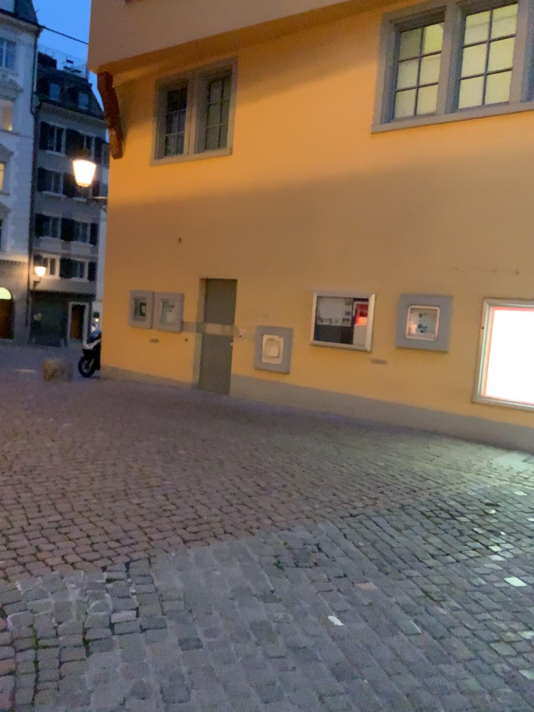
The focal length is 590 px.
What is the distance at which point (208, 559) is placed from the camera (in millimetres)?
3295

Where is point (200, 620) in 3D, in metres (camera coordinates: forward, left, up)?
(2.65, 0.29, -1.21)

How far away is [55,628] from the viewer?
2.50 meters

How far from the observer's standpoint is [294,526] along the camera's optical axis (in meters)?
3.94

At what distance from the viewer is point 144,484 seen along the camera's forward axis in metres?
4.57

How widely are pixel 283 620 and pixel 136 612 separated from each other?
667mm

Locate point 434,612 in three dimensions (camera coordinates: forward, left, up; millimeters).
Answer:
(2871, -811, -1273)

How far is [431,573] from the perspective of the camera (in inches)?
131

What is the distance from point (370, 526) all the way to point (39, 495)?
2276mm

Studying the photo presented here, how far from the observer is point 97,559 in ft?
10.5

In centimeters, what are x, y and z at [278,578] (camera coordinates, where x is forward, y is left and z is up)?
(312, -6, -121)

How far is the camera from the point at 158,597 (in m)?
2.82

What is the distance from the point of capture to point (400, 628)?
2.69 m

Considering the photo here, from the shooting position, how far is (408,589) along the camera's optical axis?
3.10 metres
